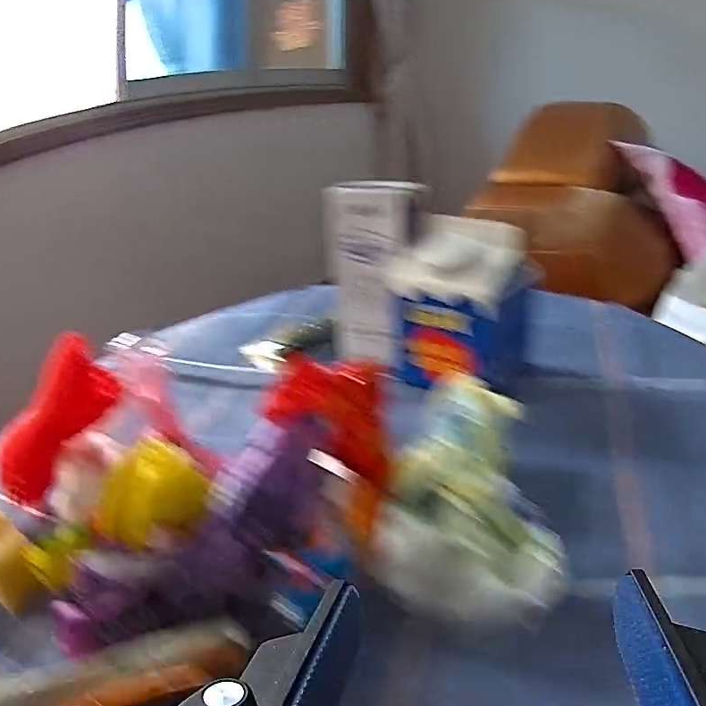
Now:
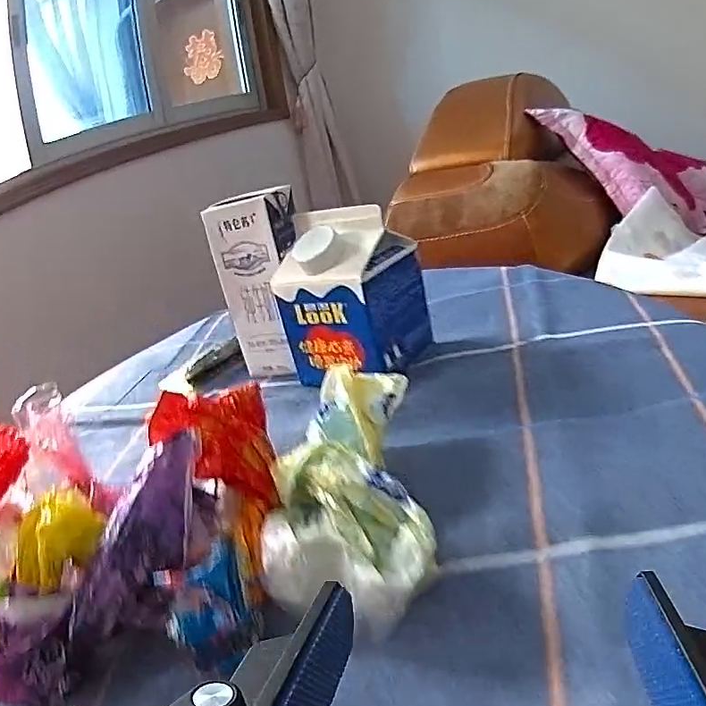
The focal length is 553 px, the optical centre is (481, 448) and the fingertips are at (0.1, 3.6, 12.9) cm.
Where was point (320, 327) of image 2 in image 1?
[432, 330]
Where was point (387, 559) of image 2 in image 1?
[507, 570]
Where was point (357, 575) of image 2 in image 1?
[488, 581]
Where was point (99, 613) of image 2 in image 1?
[210, 582]
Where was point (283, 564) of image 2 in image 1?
[397, 557]
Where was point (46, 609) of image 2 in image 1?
[139, 567]
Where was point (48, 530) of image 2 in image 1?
[143, 483]
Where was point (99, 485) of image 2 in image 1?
[195, 444]
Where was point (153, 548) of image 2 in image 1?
[281, 525]
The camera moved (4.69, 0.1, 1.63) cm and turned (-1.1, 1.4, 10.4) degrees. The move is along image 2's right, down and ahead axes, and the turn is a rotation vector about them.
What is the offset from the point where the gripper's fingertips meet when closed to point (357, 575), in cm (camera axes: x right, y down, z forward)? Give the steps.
In image 1: (488, 581)
Lens distortion: small
With the camera's turn undone = (488, 581) rotated by (1.1, -1.4, -10.4) degrees = (497, 568)
Shift in x = 497 - 357 = 140 px
Pixels from centre = 497 - 481 = 16 px
Depth = (focal length × move right - pixels from centre × move ahead) / shift = (553 × 4.69 - 16 × 1.63) / 140 = (2593.57 - 26.08) / 140 = 2567.49 / 140 = 18.3 cm
Right of the camera ≈ -4.3 cm
Down from the camera ≈ 4.4 cm
Offset = (right, down, depth) - fingertips = (-4.3, 4.4, 18.3) - (0.1, 3.6, 12.9) = (-4.4, 0.8, 5.4) cm
Would the fingertips close on that exact spot? no
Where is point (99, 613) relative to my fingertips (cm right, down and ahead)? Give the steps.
In image 1: (210, 582)
Lens distortion: too large to triangulate
Depth ≈ 16.9 cm
Right of the camera ≈ -14.8 cm
Down from the camera ≈ 6.4 cm
Offset = (right, down, depth) - fingertips = (-14.8, 6.4, 16.9) - (0.1, 3.6, 12.9) = (-14.9, 2.8, 4.0) cm
Would the fingertips close on that exact spot? no
